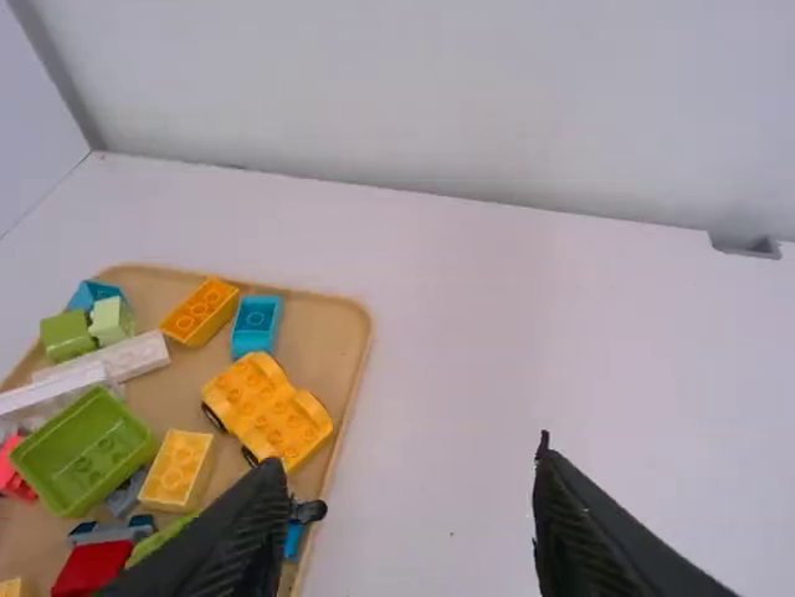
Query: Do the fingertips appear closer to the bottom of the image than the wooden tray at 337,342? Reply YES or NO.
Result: YES
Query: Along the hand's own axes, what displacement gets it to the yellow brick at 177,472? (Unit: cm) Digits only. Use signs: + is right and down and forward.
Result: (-15.2, 16.6, 16.5)
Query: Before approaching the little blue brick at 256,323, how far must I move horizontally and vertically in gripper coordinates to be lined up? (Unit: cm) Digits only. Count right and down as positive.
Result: (-12.4, 11.7)
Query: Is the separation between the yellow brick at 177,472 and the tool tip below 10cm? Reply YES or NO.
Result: NO
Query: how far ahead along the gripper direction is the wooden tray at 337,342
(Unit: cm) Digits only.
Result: 28.4
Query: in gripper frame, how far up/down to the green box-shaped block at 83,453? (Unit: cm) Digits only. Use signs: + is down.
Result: 16.0
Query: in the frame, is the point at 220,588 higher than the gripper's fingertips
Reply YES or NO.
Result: NO
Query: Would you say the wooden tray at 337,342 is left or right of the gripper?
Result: left
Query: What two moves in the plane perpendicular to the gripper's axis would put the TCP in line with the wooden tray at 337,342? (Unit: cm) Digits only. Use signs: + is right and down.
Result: (-6.1, 13.8)
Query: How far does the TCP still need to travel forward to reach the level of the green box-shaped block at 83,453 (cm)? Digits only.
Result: 17.6
